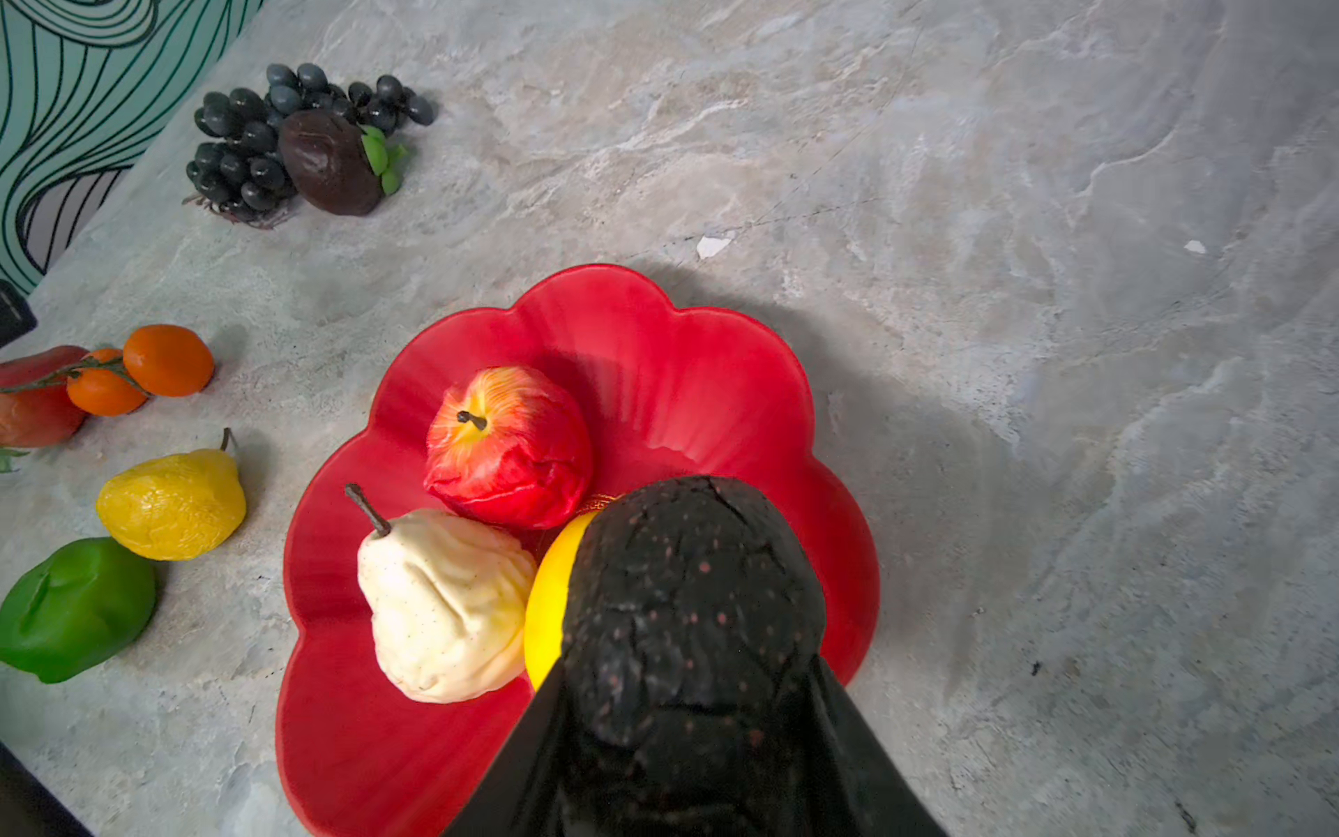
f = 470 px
[request] In terms of width, is the apple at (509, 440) smaller than 4cm? (Y/N)
[reply] N.
[request] For a robot that picked up the lemon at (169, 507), which way would it carry it to reach the fruit bowl at (690, 388), left or right in the frame?
[reply] Right.
[request] Horizontally in the photo, is the path from the lemon to the apple to the right or to the left?
[reply] Right.
